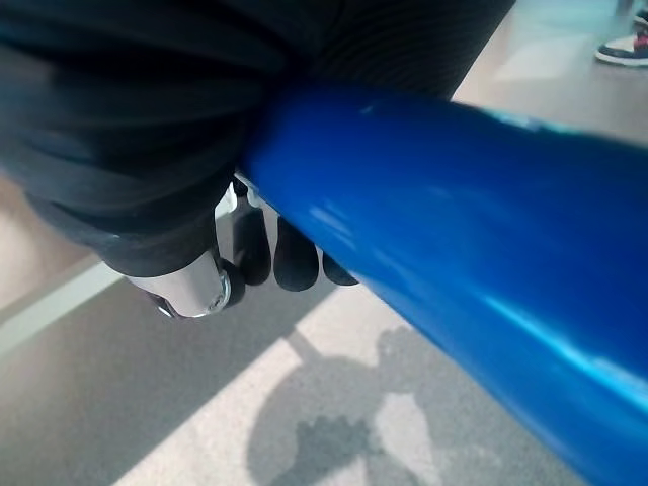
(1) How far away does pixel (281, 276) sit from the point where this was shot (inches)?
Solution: 5.1
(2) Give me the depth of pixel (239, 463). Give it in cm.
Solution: 28.3
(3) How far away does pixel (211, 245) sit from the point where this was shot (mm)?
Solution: 96
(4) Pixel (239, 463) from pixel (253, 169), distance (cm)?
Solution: 29.2
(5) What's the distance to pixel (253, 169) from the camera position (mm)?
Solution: 77
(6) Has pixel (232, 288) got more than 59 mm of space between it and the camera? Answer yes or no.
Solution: yes
